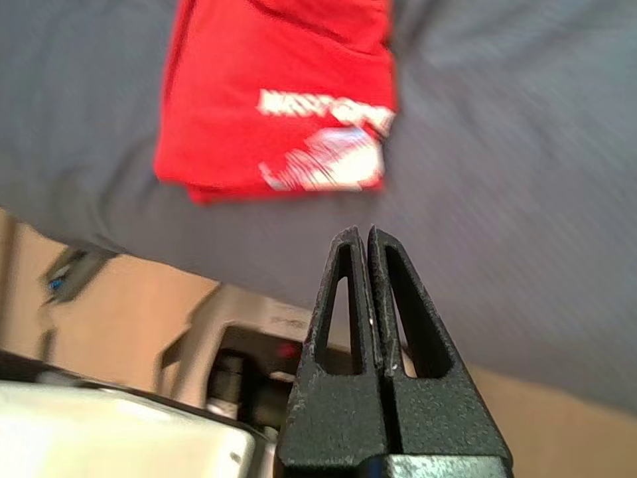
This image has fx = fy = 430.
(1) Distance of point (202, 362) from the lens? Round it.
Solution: Approximately 80 cm
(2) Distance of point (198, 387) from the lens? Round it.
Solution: Approximately 79 cm
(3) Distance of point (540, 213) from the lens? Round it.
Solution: Approximately 29 cm
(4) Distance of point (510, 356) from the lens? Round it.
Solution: Approximately 32 cm
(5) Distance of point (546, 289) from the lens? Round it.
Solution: Approximately 29 cm
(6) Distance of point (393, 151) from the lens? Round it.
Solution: Approximately 34 cm
